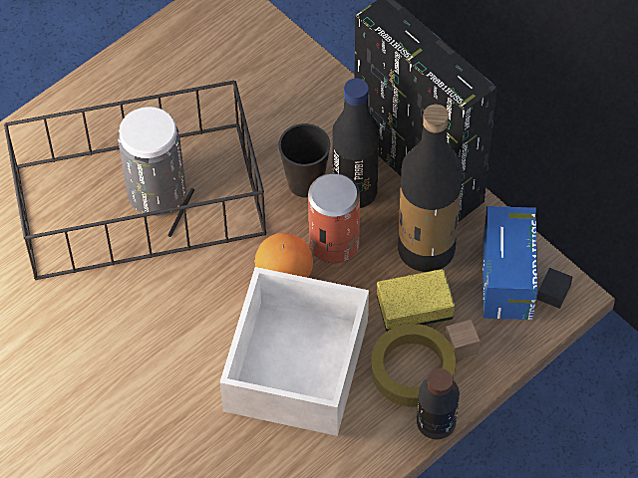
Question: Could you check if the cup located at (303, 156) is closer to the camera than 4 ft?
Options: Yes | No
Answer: No

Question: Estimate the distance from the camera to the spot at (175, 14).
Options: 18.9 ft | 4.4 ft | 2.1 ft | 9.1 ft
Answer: 9.1 ft

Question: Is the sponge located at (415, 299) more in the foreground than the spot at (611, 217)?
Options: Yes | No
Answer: Yes

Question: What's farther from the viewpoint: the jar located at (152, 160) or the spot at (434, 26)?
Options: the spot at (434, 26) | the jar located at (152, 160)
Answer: the spot at (434, 26)

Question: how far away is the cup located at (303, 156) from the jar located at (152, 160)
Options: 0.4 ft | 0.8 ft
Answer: 0.8 ft

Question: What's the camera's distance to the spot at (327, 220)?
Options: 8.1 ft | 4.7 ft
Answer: 8.1 ft

